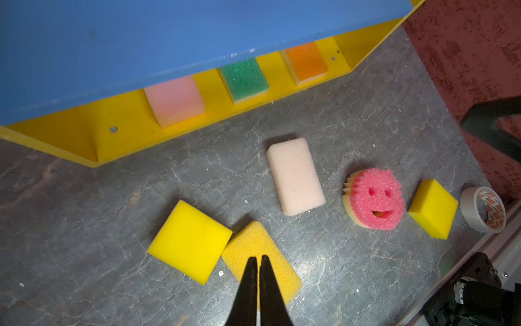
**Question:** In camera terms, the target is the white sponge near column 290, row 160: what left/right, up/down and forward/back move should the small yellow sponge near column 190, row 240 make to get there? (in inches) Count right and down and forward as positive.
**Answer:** +5.6, -3.9, +2.4

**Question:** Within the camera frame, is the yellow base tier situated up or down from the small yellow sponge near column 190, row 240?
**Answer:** up

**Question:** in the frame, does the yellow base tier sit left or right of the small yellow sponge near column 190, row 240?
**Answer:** left

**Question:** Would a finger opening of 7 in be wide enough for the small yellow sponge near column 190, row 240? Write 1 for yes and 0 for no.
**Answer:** 1

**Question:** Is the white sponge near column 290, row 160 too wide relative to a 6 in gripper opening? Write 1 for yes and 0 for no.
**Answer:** 0

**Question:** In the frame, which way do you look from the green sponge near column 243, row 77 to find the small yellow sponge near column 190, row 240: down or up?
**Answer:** down

